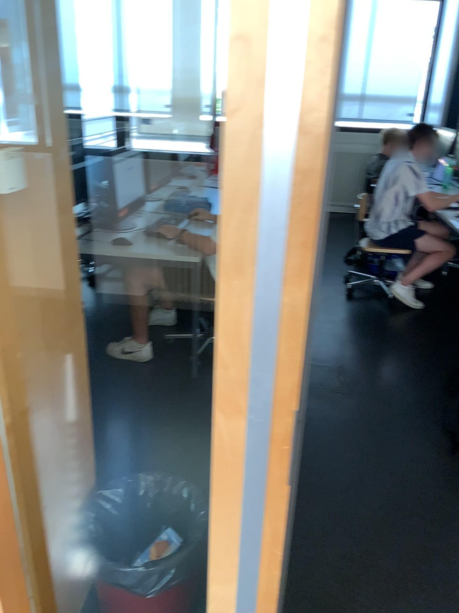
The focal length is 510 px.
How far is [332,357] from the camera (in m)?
3.19

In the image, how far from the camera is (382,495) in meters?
2.10

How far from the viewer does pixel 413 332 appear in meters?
3.53

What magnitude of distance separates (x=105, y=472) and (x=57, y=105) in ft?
3.77

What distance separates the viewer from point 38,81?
107cm

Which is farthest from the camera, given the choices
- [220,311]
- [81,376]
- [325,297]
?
[325,297]

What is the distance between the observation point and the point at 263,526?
0.85 m

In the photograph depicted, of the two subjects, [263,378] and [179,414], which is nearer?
[263,378]

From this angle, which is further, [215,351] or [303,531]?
[303,531]

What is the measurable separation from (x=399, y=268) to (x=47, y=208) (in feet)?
11.4

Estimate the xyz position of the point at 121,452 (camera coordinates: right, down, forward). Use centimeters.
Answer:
(-46, 65, 218)

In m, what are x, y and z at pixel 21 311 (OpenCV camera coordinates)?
(-0.45, 0.02, 1.11)

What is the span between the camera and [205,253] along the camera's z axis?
269cm

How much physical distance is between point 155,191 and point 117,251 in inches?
58.0

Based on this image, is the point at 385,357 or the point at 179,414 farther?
the point at 385,357

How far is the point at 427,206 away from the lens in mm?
4051

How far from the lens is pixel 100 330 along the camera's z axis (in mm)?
2809

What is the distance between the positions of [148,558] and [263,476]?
3.21 feet

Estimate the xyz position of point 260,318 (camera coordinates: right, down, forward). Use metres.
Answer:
(0.04, 0.03, 0.69)

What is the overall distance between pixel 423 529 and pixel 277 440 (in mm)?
1498

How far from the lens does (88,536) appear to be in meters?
1.49

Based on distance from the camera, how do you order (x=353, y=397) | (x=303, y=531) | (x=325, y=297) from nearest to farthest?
(x=303, y=531)
(x=353, y=397)
(x=325, y=297)

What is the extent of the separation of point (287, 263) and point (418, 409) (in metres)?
2.32
